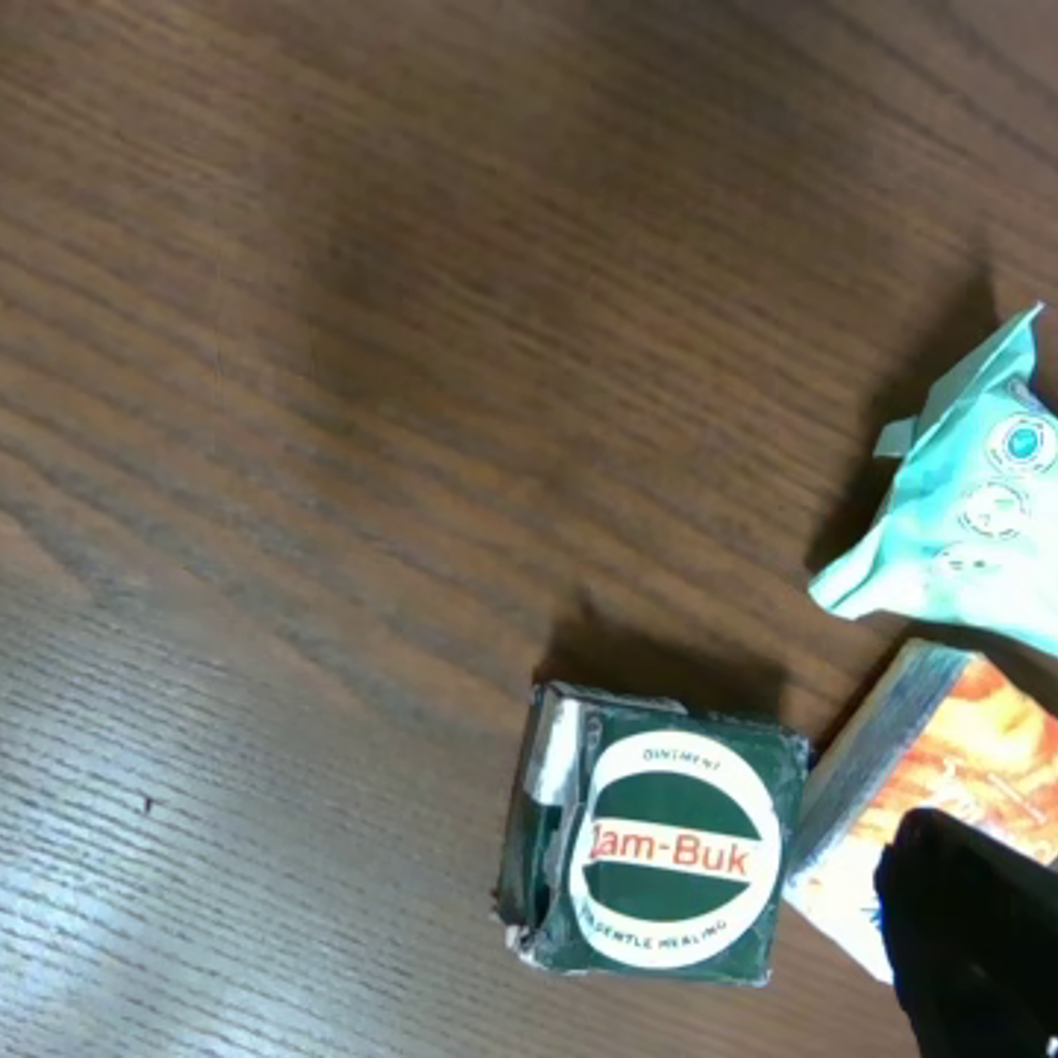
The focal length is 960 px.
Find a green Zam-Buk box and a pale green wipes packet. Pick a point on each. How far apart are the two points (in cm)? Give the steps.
Green Zam-Buk box: at (659, 789), depth ~ 21.7 cm
Pale green wipes packet: at (1027, 545), depth ~ 21.2 cm
Difference across the image ~ 9.8 cm
Depth difference = 21.7 - 21.2 = 0.5 cm
Total distance = sqrt(difference across the image**2 + depth difference**2) = sqrt(9.8**2 + 0.5**2) = 9.8 cm
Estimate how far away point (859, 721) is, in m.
0.24
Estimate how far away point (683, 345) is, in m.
0.24
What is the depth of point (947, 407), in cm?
21.7
